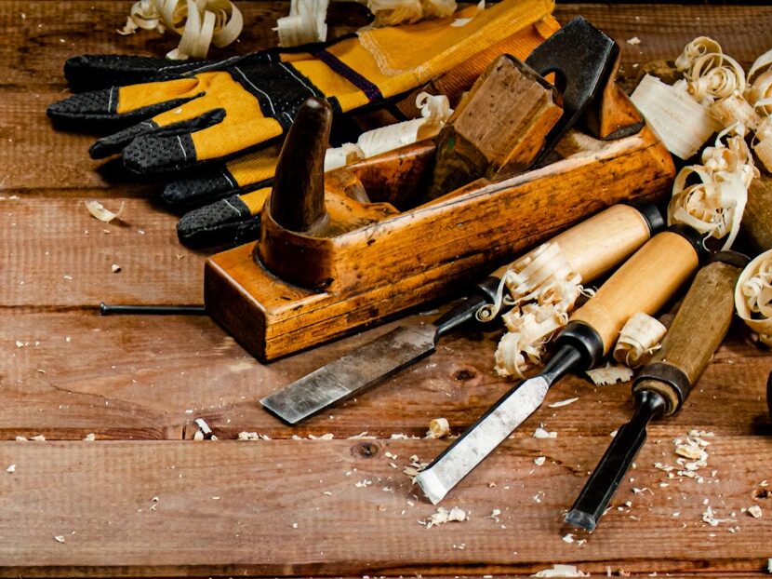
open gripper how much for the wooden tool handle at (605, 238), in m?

About 0.027 m.

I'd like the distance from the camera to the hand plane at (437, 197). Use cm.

About 87.5 cm.

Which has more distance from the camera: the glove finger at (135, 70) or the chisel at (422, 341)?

The glove finger.

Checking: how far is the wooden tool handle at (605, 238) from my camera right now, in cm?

About 88.3 cm.

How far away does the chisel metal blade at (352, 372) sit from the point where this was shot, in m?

About 0.828 m.

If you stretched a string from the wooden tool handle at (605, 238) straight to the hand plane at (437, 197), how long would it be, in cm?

About 8.5 cm.

